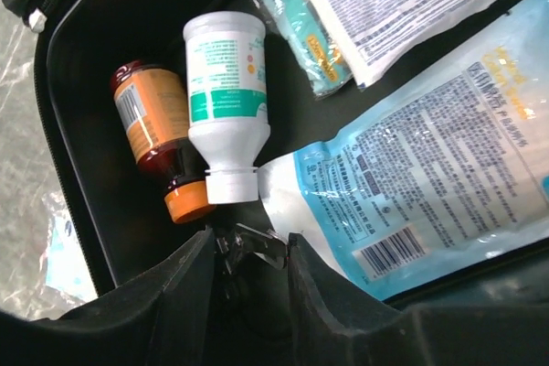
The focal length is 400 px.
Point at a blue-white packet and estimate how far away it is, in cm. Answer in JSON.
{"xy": [489, 158], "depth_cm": 16.6}
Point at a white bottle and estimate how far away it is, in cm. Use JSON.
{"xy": [223, 33], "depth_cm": 20.3}
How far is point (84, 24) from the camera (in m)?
0.219
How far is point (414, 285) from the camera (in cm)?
19.3
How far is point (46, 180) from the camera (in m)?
0.369
